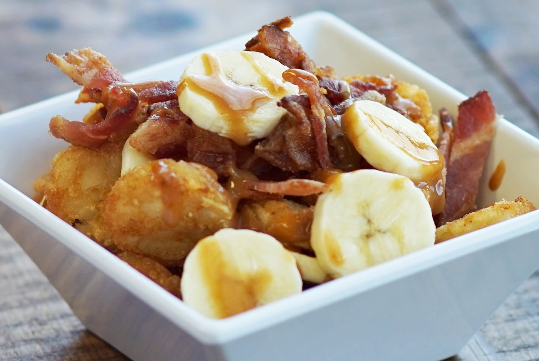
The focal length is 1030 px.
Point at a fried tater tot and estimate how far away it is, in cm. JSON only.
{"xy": [166, 209], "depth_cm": 24.7}
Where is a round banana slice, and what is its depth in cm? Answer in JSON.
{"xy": [368, 221], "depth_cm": 25.2}
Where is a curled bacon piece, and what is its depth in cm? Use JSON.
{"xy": [468, 155], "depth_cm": 29.9}
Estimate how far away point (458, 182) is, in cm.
29.3
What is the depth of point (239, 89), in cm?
26.4
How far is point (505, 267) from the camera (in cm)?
26.0
